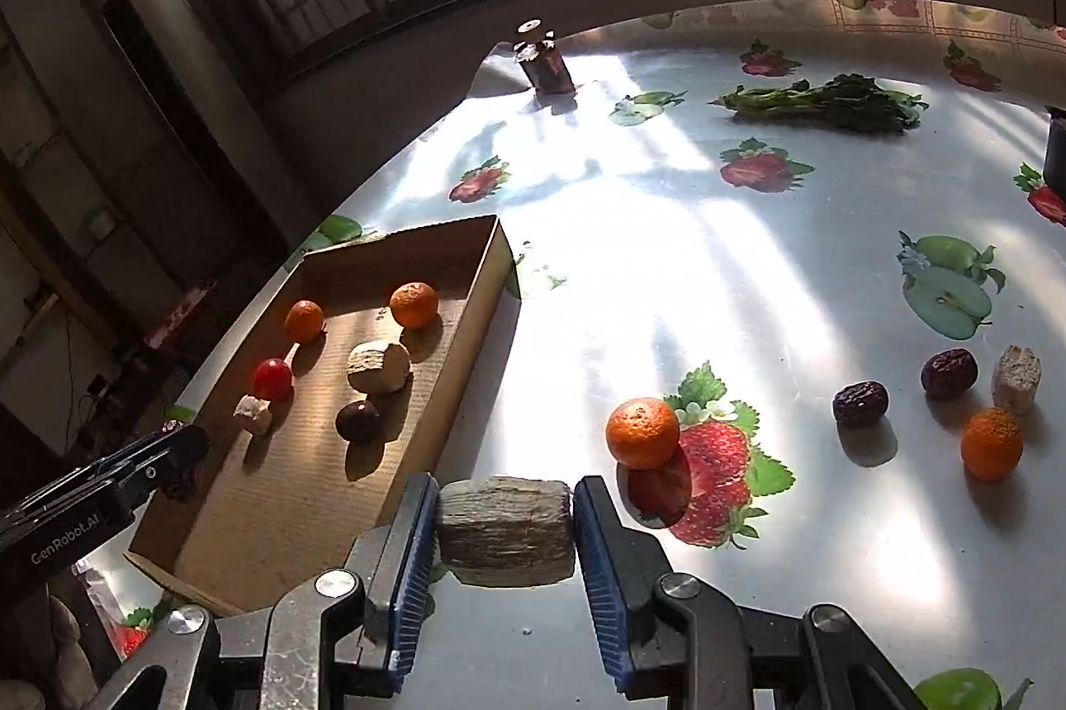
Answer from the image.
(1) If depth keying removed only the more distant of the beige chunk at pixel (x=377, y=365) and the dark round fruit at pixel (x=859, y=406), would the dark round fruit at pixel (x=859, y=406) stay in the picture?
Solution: yes
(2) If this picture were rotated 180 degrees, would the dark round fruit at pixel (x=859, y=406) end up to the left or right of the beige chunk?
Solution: left
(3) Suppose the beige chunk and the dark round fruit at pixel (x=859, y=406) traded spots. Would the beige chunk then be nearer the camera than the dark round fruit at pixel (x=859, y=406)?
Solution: yes
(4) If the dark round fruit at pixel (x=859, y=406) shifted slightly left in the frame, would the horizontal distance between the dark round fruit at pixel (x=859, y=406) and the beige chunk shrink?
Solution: yes
